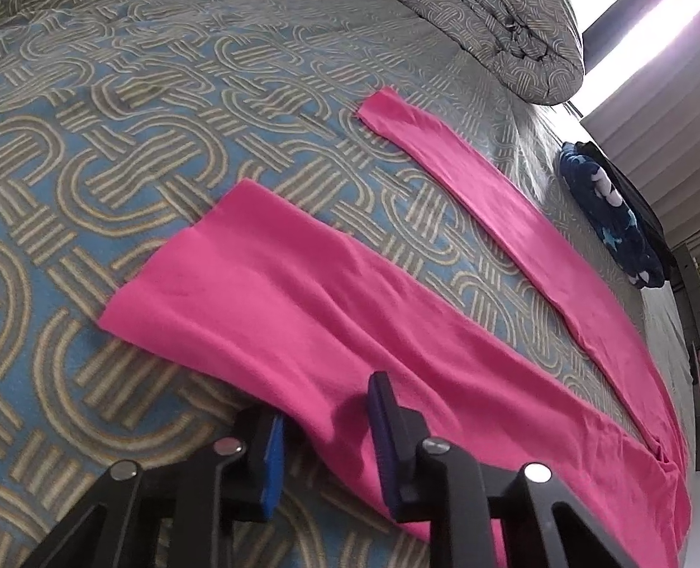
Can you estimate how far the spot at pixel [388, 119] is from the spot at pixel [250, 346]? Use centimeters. 23.1 centimeters
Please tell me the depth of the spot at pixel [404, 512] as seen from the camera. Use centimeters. 6.4 centimeters
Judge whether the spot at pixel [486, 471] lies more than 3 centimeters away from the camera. yes
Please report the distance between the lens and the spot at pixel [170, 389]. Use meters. 0.093 meters
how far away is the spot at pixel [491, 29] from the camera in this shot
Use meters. 0.564 meters
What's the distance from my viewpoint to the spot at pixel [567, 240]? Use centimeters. 35.4 centimeters
